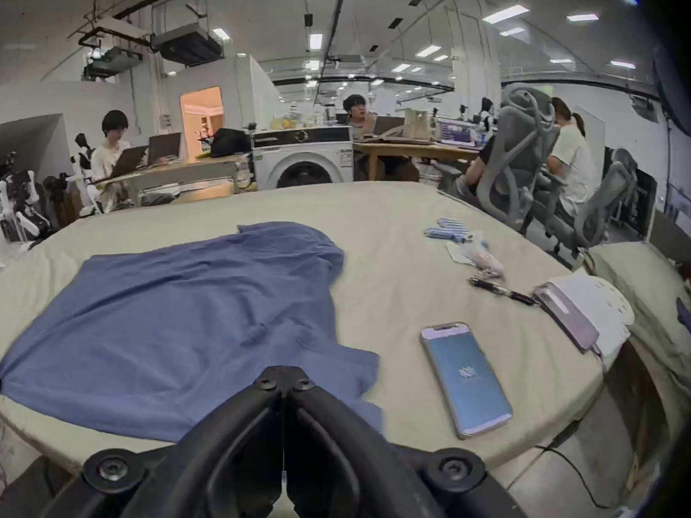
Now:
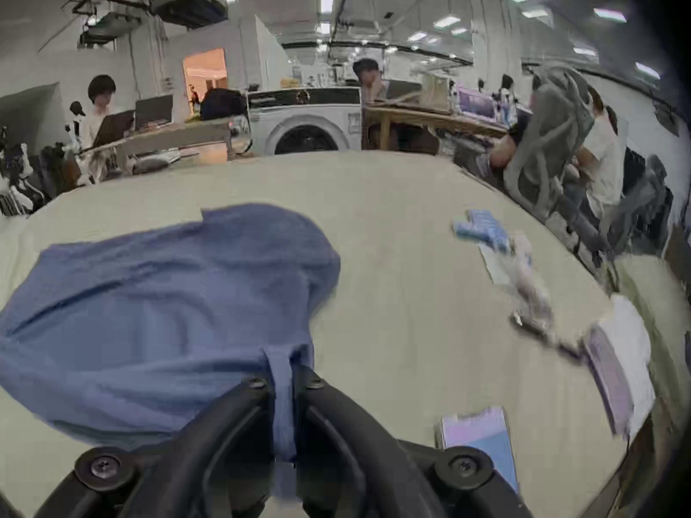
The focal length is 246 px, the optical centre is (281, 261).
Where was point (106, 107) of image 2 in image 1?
[117, 141]
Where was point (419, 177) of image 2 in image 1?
[402, 199]
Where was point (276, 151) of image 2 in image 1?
[277, 185]
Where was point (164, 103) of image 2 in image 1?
[172, 140]
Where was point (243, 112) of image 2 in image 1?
[249, 150]
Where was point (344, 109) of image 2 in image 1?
[336, 146]
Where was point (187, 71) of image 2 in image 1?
[185, 108]
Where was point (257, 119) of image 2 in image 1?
[260, 157]
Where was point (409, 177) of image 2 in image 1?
[393, 200]
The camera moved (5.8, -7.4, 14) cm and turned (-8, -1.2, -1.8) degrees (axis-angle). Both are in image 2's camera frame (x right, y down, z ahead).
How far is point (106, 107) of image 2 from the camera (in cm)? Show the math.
In image 1: (117, 141)
Lens distortion: too large to triangulate
Depth ≈ 123.6 cm
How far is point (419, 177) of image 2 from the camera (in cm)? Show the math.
In image 1: (402, 199)
Lens distortion: too large to triangulate
Depth ≈ 62.1 cm
